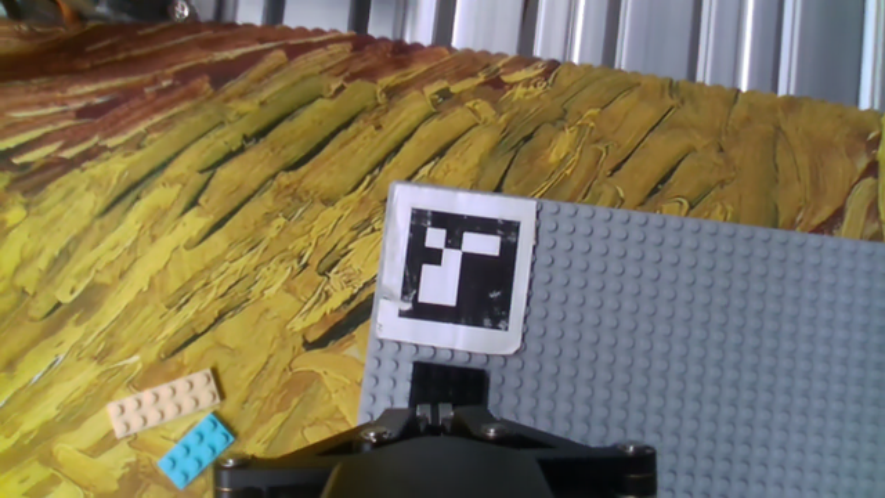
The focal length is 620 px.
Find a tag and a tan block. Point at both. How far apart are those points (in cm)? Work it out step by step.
Tag: at (457, 270), depth ≈ 28.1 cm
Tan block: at (163, 403), depth ≈ 27.7 cm
Gap across the image ≈ 14.2 cm
Depth gap = 28.1 - 27.7 = 0.4 cm
Distance = sqrt(gap across the image^2 + depth gap^2) = sqrt(14.2^2 + 0.4^2) = 14.2 cm
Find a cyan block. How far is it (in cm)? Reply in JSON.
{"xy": [194, 450], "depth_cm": 27.5}
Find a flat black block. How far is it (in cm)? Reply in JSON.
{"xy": [450, 376], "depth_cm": 27.7}
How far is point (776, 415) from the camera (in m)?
0.28
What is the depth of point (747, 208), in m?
0.29
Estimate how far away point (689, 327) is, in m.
0.28
